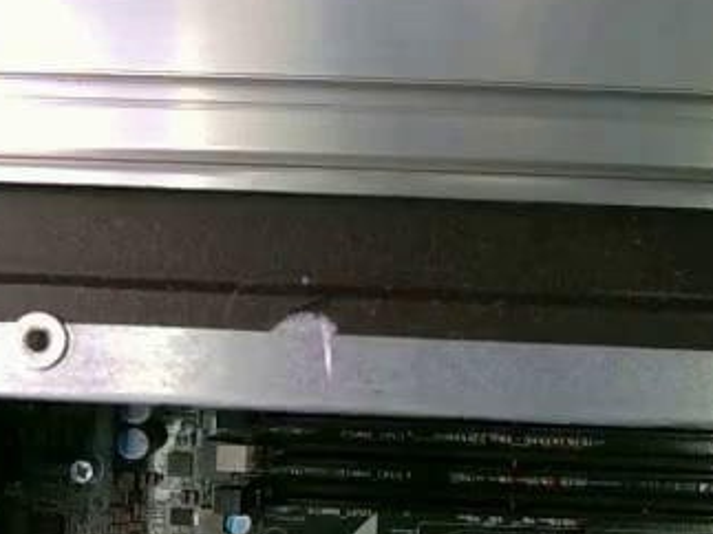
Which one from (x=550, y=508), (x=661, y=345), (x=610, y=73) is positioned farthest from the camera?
(x=610, y=73)

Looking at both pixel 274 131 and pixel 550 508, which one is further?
pixel 274 131

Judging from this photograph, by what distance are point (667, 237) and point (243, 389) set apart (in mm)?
38

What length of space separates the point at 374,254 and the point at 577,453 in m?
0.159

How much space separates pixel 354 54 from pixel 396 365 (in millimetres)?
189

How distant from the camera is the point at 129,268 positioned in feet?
0.245

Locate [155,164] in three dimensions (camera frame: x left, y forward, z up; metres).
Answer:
(0.059, 0.261, 0.030)

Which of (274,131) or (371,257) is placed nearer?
(371,257)

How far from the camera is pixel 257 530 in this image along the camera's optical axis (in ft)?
0.724

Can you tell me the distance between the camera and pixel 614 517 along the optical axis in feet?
0.703

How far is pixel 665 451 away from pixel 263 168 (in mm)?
137

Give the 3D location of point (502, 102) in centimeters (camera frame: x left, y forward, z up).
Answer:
(-4.2, 25.1, 4.7)

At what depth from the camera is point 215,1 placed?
0.821 feet

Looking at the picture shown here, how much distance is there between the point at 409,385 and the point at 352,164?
7.42 inches

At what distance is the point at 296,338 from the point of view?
74mm

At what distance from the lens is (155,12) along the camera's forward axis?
0.253 m

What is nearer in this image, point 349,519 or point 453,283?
point 453,283

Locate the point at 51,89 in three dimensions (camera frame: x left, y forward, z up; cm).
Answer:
(8.8, 25.9, 5.1)

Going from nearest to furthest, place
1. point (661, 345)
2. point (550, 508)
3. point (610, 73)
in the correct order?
point (661, 345), point (550, 508), point (610, 73)

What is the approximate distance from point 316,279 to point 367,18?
0.186 metres

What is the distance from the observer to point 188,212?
74mm

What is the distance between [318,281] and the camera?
0.242 ft

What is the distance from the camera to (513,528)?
8.54 inches
